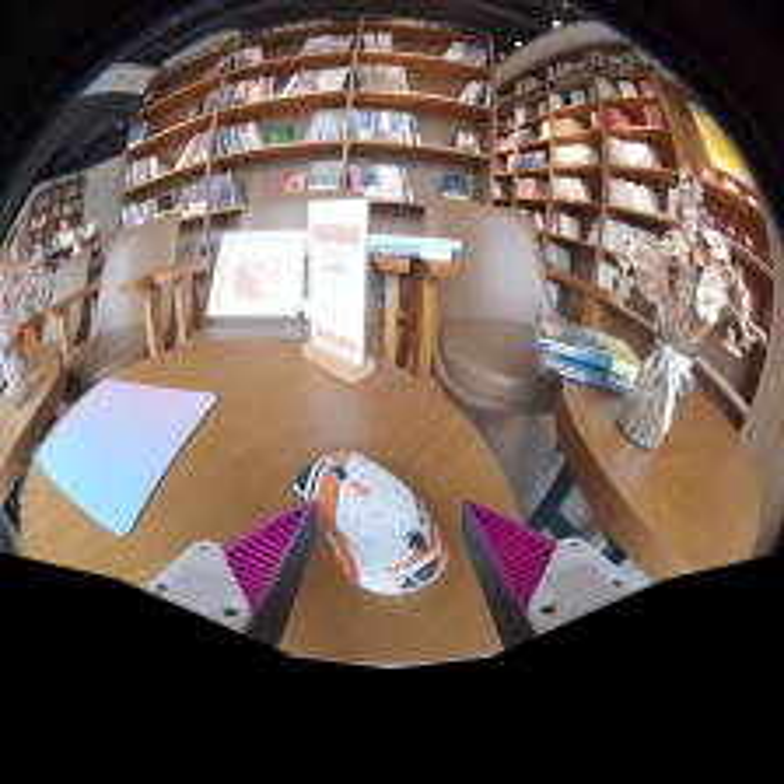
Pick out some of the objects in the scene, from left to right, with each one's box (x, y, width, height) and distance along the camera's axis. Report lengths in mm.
1. beige leather chair: [178, 189, 204, 168], 829 mm
2. framed picture: [206, 231, 102, 87], 805 mm
3. book: [284, 172, 24, 20], 1552 mm
4. white menu sign: [308, 200, 60, 164], 304 mm
5. beige leather chair: [427, 196, 133, 217], 791 mm
6. book: [441, 175, 31, 25], 1556 mm
7. framed picture: [455, 126, 25, 28], 1328 mm
8. book: [536, 315, 104, 67], 434 mm
9. book: [546, 242, 24, 31], 2276 mm

